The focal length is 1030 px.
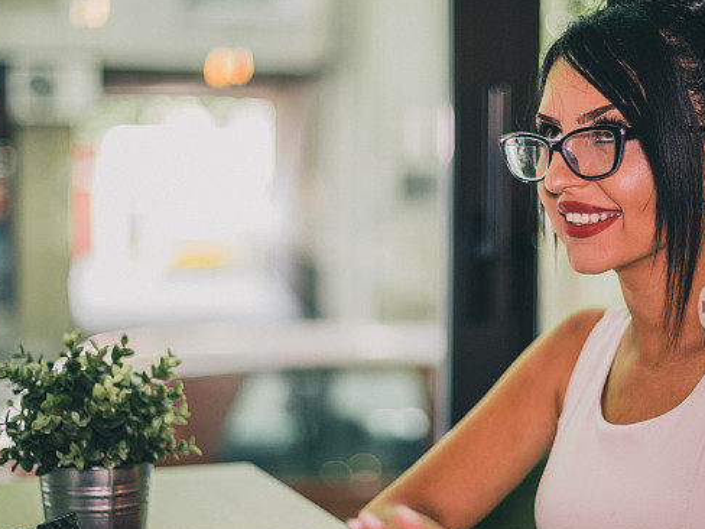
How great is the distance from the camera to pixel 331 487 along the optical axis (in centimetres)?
335

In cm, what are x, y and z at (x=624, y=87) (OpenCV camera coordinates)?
(37, -24, 138)

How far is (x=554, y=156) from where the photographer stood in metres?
1.46

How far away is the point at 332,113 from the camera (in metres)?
4.08

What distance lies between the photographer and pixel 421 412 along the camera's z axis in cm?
337

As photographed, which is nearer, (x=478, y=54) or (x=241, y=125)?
(x=478, y=54)

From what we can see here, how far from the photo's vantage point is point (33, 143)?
11.4 ft

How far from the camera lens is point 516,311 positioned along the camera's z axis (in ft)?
8.28

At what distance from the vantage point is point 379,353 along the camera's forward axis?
140 inches

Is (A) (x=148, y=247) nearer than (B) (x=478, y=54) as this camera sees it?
No

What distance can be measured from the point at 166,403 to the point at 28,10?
7.22ft

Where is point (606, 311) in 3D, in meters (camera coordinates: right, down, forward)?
(0.42, 0.08, 1.69)

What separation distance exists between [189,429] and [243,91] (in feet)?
4.79

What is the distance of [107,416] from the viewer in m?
1.42

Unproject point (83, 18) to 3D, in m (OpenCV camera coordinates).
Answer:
(-0.89, -0.81, 3.53)

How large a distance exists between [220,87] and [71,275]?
0.91 m

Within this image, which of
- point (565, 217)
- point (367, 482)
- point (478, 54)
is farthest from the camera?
point (367, 482)

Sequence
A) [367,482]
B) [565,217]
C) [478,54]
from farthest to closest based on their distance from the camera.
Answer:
[367,482] > [478,54] > [565,217]

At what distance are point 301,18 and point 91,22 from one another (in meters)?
0.79

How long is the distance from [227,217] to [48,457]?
2486mm

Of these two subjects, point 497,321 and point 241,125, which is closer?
point 497,321

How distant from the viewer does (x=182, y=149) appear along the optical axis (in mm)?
3664

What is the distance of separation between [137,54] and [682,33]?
260cm
